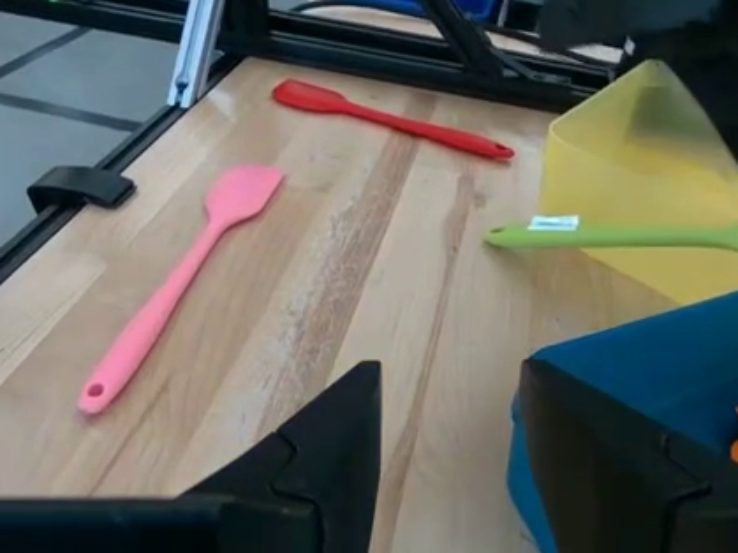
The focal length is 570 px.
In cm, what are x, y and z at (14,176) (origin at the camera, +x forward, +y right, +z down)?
(181.0, -109.8, -30.9)

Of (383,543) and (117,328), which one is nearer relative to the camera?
(383,543)

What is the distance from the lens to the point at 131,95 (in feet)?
7.323

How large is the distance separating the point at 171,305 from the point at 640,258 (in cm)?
27.3

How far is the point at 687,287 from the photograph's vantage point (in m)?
0.327

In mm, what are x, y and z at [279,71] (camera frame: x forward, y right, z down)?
(519, -80, -185)

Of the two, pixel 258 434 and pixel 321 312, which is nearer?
pixel 258 434

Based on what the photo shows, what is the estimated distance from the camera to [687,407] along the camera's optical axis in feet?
0.880

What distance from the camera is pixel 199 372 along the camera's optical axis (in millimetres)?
276

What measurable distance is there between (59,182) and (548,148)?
0.305 meters

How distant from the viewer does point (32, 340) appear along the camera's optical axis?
0.934 ft

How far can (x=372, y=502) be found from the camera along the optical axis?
92 millimetres

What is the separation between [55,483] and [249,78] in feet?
1.235

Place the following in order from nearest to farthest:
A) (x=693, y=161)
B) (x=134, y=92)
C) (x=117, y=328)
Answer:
(x=117, y=328), (x=693, y=161), (x=134, y=92)

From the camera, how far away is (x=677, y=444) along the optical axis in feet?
0.223

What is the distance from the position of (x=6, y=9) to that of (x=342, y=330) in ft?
1.728

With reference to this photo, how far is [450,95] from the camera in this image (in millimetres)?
507

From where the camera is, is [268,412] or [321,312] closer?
[268,412]

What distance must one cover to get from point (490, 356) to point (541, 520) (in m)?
0.092

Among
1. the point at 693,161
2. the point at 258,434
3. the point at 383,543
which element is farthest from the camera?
the point at 693,161

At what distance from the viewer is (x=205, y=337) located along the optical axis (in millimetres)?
293

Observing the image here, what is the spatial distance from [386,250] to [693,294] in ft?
0.602

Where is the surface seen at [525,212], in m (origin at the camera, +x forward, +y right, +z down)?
(0.389, 0.108, -0.044)
